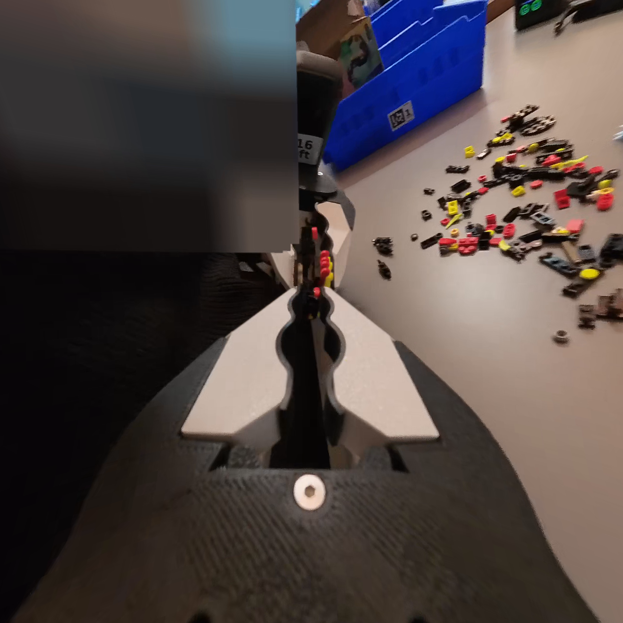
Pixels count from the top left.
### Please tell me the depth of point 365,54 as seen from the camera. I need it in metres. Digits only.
0.461

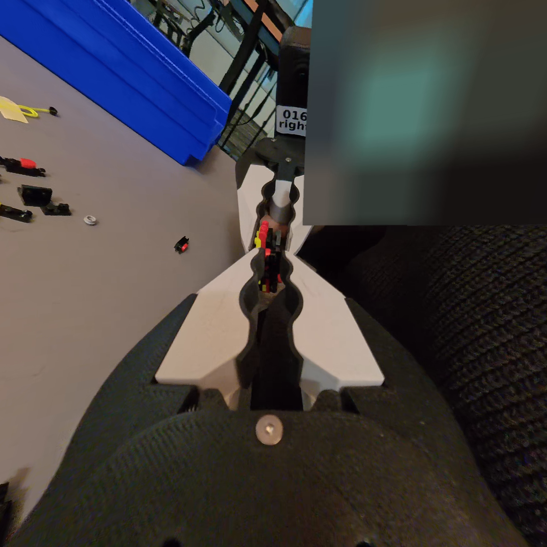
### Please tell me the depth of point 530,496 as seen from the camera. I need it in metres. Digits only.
0.087

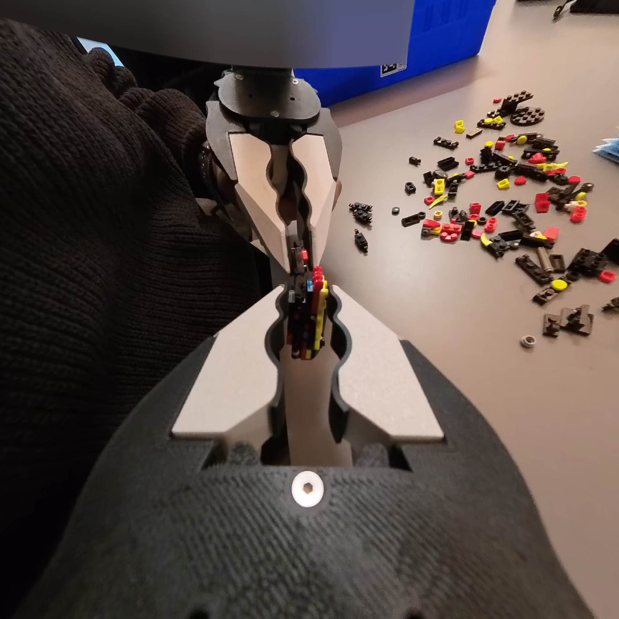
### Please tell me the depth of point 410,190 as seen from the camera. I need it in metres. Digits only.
0.281

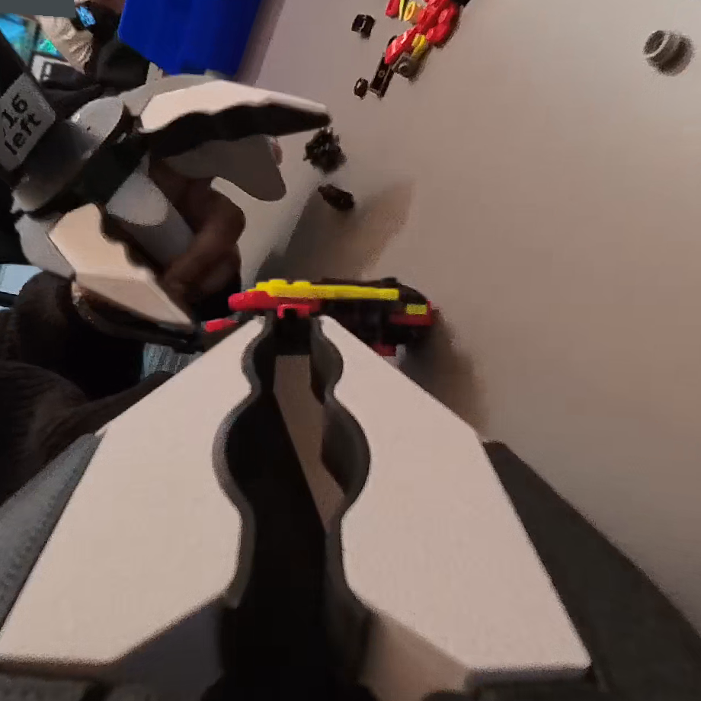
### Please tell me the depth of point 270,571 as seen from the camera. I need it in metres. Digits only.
0.233

